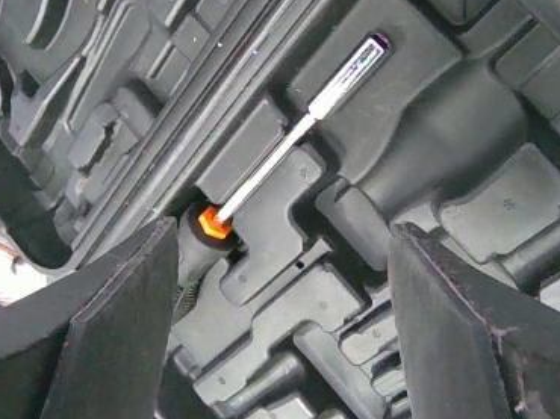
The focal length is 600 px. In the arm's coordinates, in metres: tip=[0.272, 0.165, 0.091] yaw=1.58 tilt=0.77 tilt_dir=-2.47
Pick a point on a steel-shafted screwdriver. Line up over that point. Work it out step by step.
Steel-shafted screwdriver: at (298, 132)
Going straight down, the gripper lands at: (382, 166)
Error right in the image ~ -0.027 m
Error up in the image ~ 0.011 m
Image right, in the arm's axes = (cos(yaw), sin(yaw)) = (cos(1.58), sin(1.58)) = (-0.009, 1.000)
Image up, in the arm's axes = (-sin(yaw), cos(yaw)) = (-1.000, -0.009)
Move = error right * image right + error up * image up = -0.027 * (-0.009, 1.000) + 0.011 * (-1.000, -0.009) = (-0.011, -0.027) m
Target = tip + move = (0.272, 0.165) + (-0.011, -0.027) = (0.261, 0.138) m
Length of the move = sqrt((-0.011)**2 + (-0.027)**2) = 0.029 m
Already lined up (within 0.02 m)? 0.029 >= 0.02, so no
